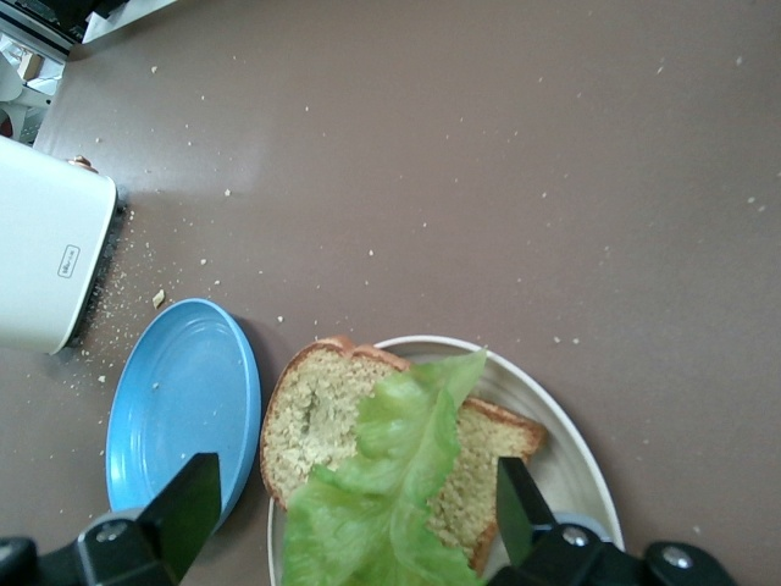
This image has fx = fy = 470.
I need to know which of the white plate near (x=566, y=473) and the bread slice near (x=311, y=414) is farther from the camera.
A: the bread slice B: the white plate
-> A
